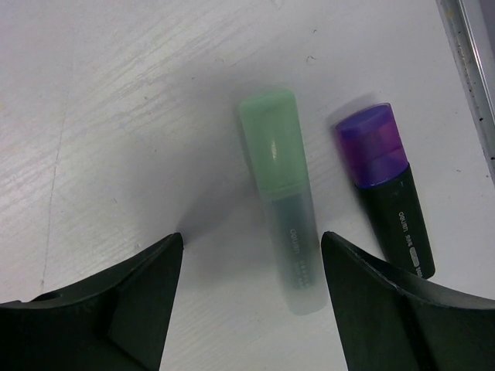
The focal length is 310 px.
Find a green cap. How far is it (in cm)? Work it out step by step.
Location: (268, 115)
Opposite edges: (265, 94), (282, 190)
Size in the image = √((282 - 265)² + (190 - 94)²) = 97 px
Physical size ≈ 4.4 cm
Depth = focal length · physical size / size in the image = 310 · 4.4 / 97 = 14.1 cm
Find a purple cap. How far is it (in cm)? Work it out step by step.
Location: (368, 137)
Opposite edges: (361, 111), (383, 182)
Size in the image = √((383 - 361)² + (182 - 111)²) = 74 px
Physical size ≈ 3.4 cm
Depth = focal length · physical size / size in the image = 310 · 3.4 / 74 = 14.2 cm
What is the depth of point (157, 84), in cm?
12.9
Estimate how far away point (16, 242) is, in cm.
14.0
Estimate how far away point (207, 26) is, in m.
0.125
